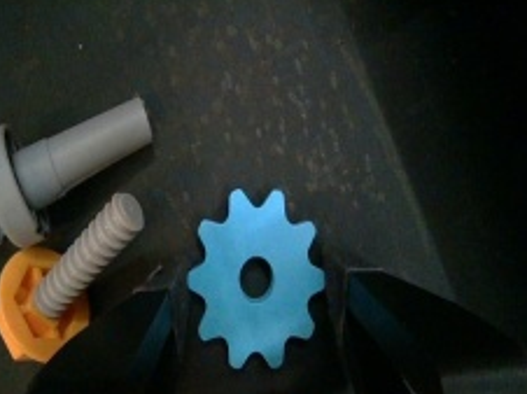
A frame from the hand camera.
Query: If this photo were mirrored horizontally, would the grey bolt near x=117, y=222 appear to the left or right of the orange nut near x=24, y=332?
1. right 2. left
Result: 2
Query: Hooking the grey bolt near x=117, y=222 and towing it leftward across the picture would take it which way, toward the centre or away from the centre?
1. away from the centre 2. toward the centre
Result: 1
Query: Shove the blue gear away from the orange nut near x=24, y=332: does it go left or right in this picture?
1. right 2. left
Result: 1
